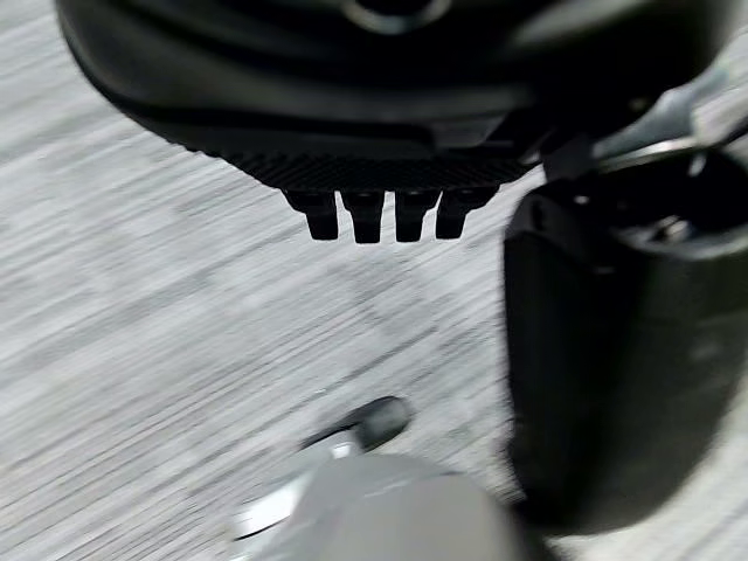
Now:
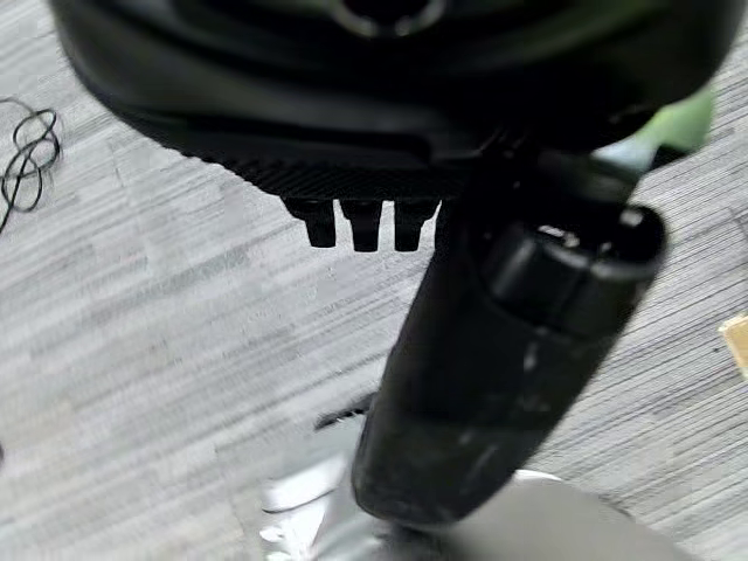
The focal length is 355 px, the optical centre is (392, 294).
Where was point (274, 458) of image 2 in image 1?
[254, 493]
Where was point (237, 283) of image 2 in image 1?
[203, 309]
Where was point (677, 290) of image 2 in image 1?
hidden
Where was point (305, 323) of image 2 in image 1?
[279, 346]
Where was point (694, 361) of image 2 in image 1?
hidden
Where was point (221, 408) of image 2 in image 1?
[191, 446]
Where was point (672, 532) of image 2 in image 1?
hidden
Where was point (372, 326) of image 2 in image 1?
[350, 343]
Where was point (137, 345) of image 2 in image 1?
[85, 386]
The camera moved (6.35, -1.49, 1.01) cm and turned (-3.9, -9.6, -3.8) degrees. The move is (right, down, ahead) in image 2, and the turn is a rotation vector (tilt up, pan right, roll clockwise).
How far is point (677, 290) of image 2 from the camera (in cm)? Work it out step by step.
In image 1: hidden, so can't triangulate
Depth by eye: about 58.5 cm
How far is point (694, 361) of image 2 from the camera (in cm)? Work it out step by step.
In image 1: hidden, so can't triangulate
Depth by eye: about 57.0 cm
